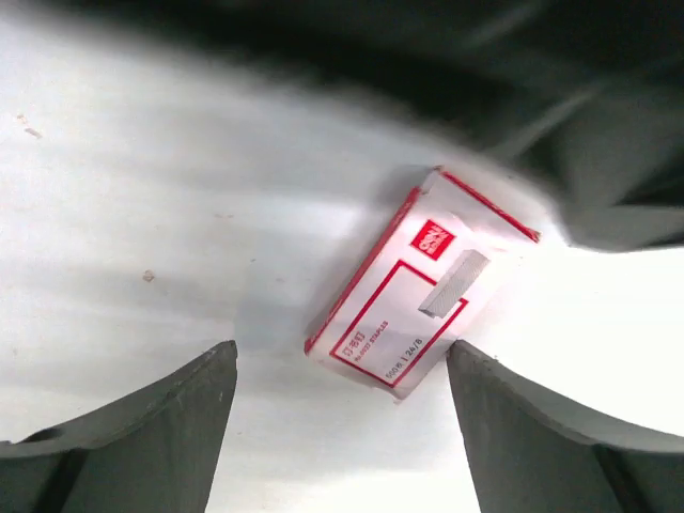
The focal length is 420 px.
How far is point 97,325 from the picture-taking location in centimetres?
14.5

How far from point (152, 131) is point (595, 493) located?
0.127 metres

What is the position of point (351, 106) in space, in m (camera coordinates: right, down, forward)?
(0.001, -0.042, 0.113)

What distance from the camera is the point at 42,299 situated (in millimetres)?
141

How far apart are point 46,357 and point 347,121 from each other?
139mm

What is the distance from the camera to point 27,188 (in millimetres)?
124

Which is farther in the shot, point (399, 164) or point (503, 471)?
point (399, 164)

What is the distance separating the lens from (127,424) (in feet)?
0.214

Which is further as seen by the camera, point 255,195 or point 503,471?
point 255,195

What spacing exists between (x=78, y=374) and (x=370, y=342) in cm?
11.2

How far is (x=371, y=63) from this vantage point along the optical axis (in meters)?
0.109

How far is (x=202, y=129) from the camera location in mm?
116

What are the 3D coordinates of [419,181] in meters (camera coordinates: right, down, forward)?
(0.022, -0.023, 0.122)

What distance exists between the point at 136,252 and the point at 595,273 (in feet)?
0.488

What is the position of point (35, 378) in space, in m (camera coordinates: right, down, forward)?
(-0.118, 0.045, 0.157)

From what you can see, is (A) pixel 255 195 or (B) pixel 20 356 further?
(B) pixel 20 356

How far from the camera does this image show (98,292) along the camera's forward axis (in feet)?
0.457

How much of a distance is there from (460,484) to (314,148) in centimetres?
15.6

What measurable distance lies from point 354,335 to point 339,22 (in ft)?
0.290

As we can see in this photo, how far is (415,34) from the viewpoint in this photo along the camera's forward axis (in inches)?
4.16

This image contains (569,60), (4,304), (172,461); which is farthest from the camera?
(4,304)

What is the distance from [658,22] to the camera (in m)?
0.102

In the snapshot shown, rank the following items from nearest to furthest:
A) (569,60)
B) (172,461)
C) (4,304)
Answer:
(172,461) → (569,60) → (4,304)
